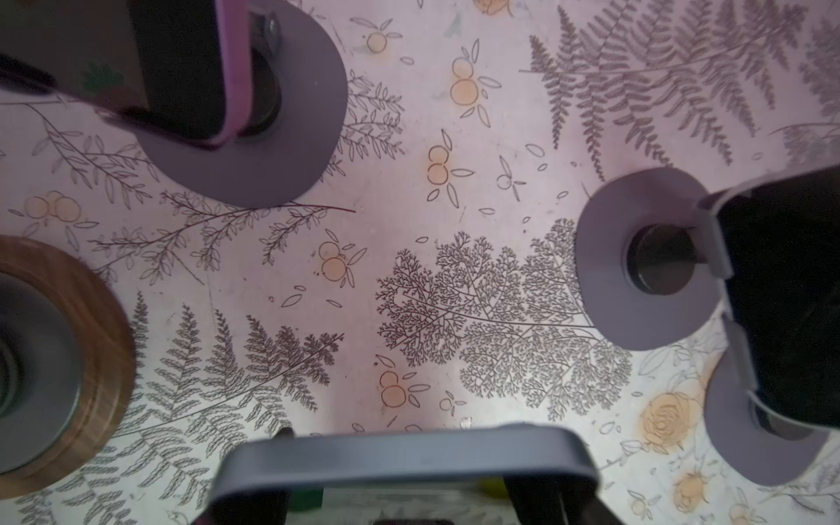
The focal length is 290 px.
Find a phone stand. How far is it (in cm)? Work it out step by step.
Location: (267, 166)
Edges: (189, 188), (335, 45)
Size in the image = √((335 - 189)² + (188 - 45)²) = 204 px
Actual size ≈ 8.3 cm
Distance = focal length × actual size / size in the image = 290 × 8.3 / 204 = 11.8 cm
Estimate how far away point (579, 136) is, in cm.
14.1
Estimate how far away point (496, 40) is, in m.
0.14
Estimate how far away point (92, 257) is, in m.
0.12
